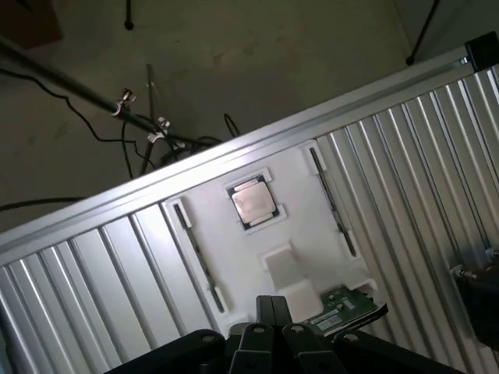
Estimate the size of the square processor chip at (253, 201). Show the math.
Physical span ≈ 5.0 cm
Endpoints: (245, 182), (262, 222)
Apparent span = √((262 − 245)² + (222 − 182)²) = 43 px
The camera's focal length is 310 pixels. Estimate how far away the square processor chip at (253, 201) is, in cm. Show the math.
Depth = focal length × physical span ÷ apparent span = 310 × 5.0 ÷ 43 = 36.0 cm
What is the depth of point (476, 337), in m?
0.376
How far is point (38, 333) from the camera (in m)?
0.371
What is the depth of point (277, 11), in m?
1.232
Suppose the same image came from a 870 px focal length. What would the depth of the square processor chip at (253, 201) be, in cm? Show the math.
Depth = focal length × physical span ÷ apparent span = 870 × 5.0 ÷ 43 = 101.2 cm
